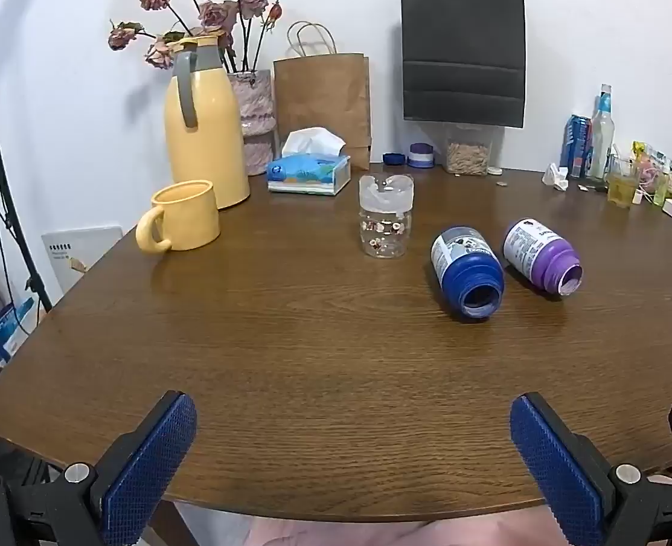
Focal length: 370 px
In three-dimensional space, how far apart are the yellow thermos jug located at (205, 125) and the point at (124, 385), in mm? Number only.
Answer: 435
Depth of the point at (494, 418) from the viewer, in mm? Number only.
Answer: 249
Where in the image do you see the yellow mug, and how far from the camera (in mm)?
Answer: (181, 217), 489 millimetres
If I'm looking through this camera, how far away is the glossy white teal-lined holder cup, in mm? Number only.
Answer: glossy white teal-lined holder cup not visible
